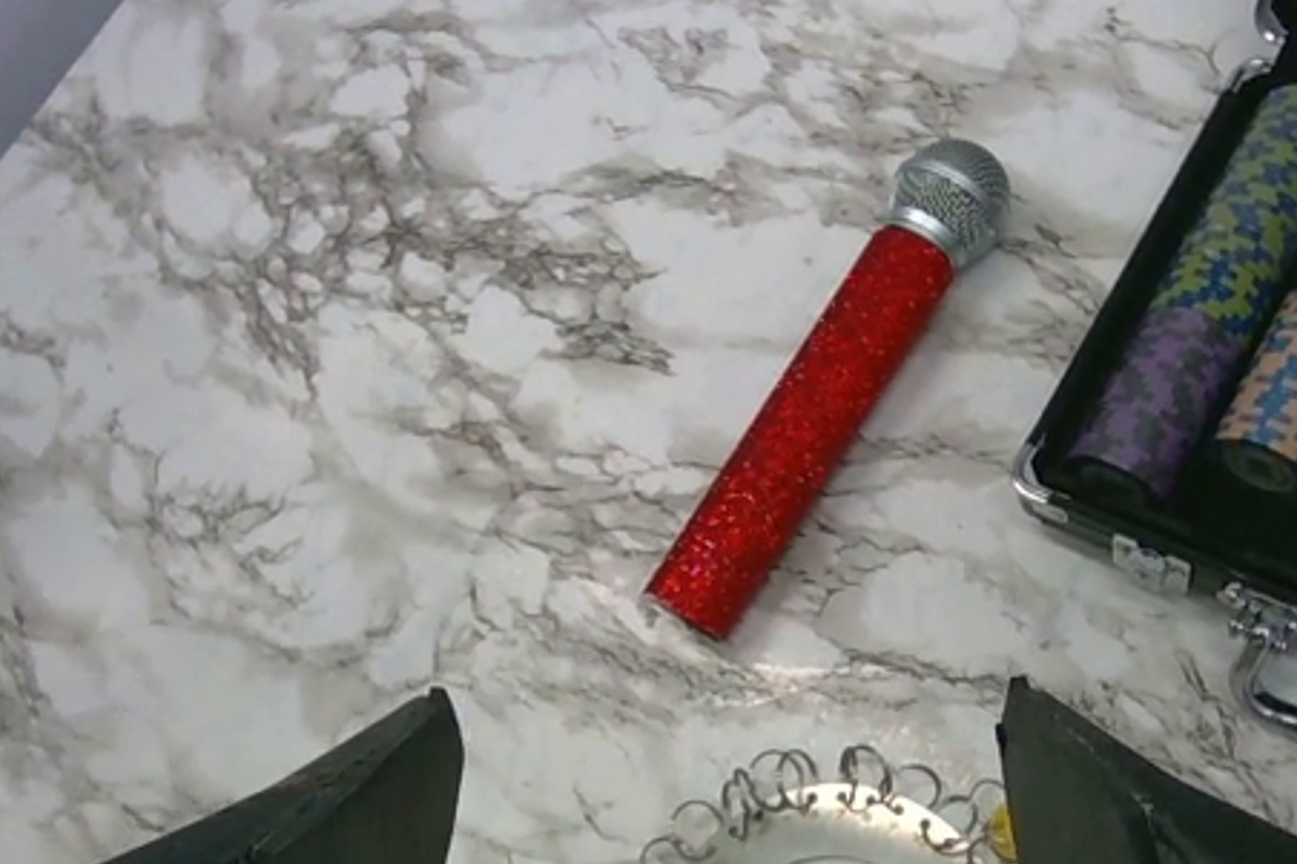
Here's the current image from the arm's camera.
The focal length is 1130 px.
**Would swinging the camera left bring the silver cap @ (x=954, y=188) closer to the middle of the image?**
no

**If the red cylinder @ (x=730, y=546) shifted slightly right in the frame, would the horizontal distance between the red cylinder @ (x=730, y=546) and the silver cap @ (x=954, y=188) shrink?**
yes

**Treating the picture as a map oriented with south at the top, which is further south: the silver cap @ (x=954, y=188) or the red cylinder @ (x=730, y=546)?**
the silver cap

